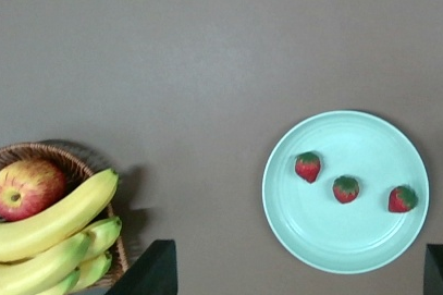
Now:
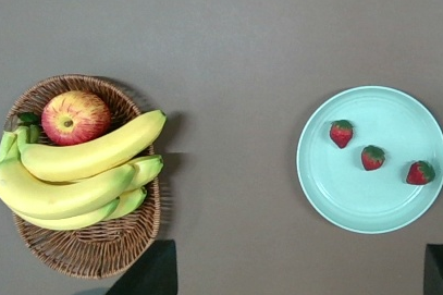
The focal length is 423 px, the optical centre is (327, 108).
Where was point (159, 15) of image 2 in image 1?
[101, 67]
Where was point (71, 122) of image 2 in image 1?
[18, 195]
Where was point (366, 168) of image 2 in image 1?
[340, 201]
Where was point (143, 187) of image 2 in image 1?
[106, 252]
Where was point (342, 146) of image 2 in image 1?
[311, 180]
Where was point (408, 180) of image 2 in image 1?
[390, 208]
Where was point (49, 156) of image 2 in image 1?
out of view
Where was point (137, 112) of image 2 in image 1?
[89, 174]
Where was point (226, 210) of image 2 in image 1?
[201, 263]
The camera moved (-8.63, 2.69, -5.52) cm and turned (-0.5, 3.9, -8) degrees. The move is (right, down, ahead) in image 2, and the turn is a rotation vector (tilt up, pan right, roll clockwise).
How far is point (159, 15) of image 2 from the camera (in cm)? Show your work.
Same point in image 1: (101, 67)
Lens distortion: small
Without the rotation = (101, 67) rotated by (0.5, -3.9, 8) degrees = (71, 27)
Disparity in x = 71 - 159 = -88 px
Pixels from centre = 71 - 327 = -256 px
Depth = (focal length * move right - pixels from centre * move ahead) / disparity = (423 * (-8.63) - (-256) * (-5.52)) / (-88) = (-3650.49 - 1413.12) / (-88) = -5063.61 / (-88) = 57.5 cm
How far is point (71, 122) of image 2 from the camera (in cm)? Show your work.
Same point in image 1: (18, 195)
Lens distortion: too large to triangulate
Depth ≈ 51.4 cm
